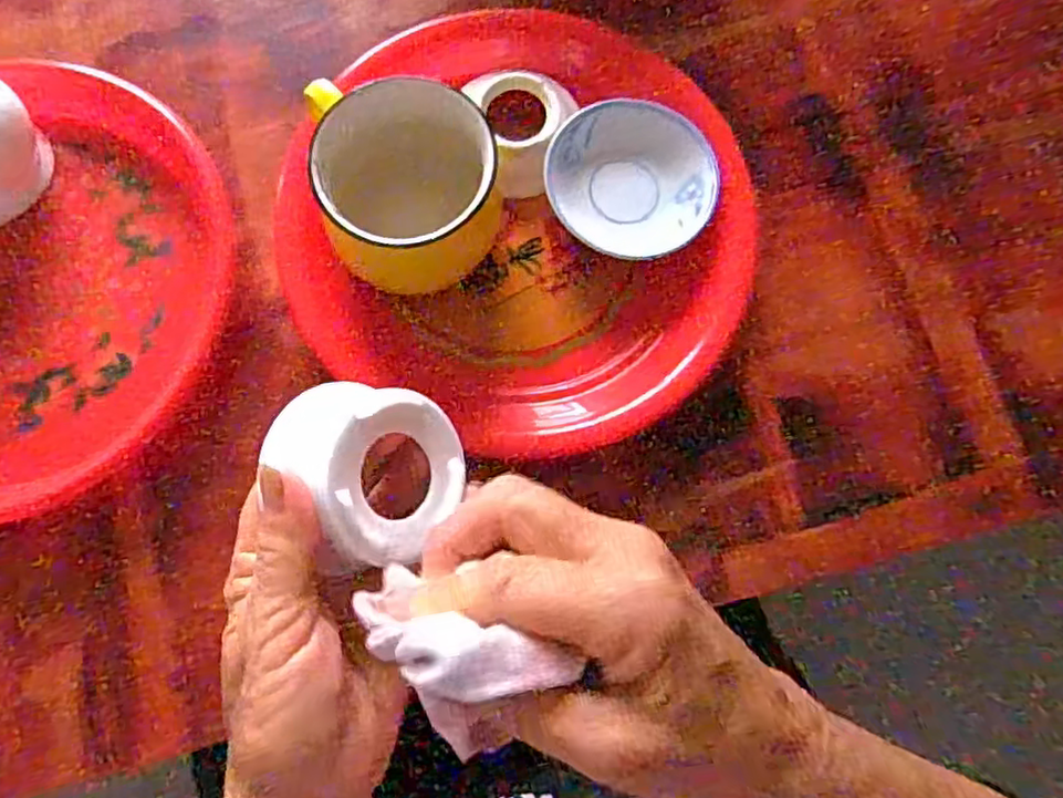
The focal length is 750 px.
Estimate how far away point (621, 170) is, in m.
0.416
